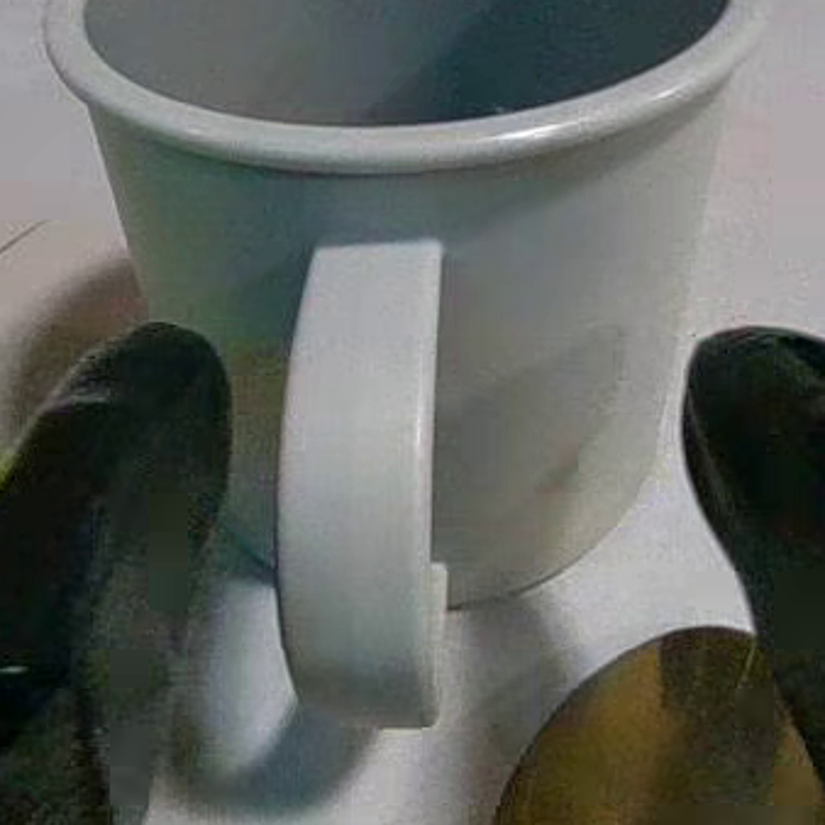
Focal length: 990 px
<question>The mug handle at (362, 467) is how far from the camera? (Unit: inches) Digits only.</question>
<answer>3.2</answer>
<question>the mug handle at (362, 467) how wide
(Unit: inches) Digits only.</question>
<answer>0.5</answer>
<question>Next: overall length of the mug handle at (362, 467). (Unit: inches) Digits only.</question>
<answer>1.7</answer>
